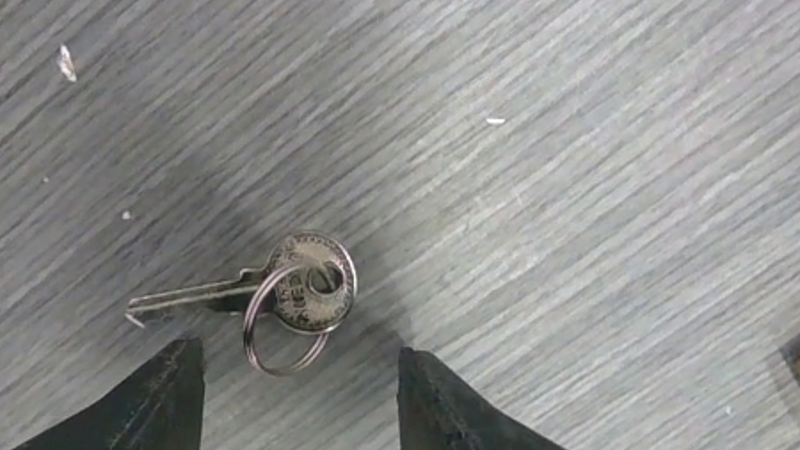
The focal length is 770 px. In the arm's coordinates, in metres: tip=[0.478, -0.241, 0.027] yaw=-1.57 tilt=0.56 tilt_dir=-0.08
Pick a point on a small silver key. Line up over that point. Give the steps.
Small silver key: at (319, 287)
Going straight down, the gripper lands at: (294, 350)
Offset right in the picture ≈ 0.005 m
Offset up in the picture ≈ 0.013 m
Picture right, in the arm's axes = (cos(yaw), sin(yaw)) = (cos(-1.57), sin(-1.57)) = (0.001, -1.000)
Picture up, in the arm's axes = (-sin(yaw), cos(yaw)) = (1.000, 0.001)
Move = offset right * picture right + offset up * picture up = 0.005 * (0.001, -1.000) + 0.013 * (1.000, 0.001) = (0.013, -0.005) m
New position = tip + move = (0.478, -0.241) + (0.013, -0.005) = (0.491, -0.246) m
Distance to move = sqrt(0.013^2 + (-0.005)^2) = 0.014 m
Lined up to begin with (within 0.02 m)? 0.014 < 0.02, so yes
